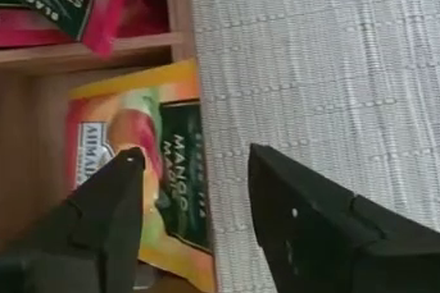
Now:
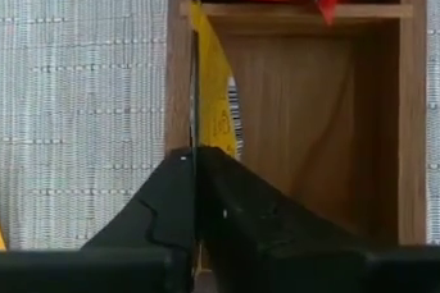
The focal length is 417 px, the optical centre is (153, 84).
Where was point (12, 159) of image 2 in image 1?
out of view
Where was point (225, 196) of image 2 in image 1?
on the gripper
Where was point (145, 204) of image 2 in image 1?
on the gripper
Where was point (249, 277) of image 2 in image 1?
on the gripper
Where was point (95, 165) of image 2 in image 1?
out of view
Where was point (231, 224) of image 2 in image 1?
on the gripper
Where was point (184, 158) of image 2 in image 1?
on the gripper
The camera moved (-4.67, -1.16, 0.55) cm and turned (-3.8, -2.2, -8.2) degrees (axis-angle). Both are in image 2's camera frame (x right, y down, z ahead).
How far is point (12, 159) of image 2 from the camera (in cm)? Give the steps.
In image 1: out of view, so can't triangulate
Estimated depth ≈ 18.7 cm
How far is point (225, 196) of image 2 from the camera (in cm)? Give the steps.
In image 1: it moves with the camera, so can't triangulate
Estimated depth ≈ 7.8 cm
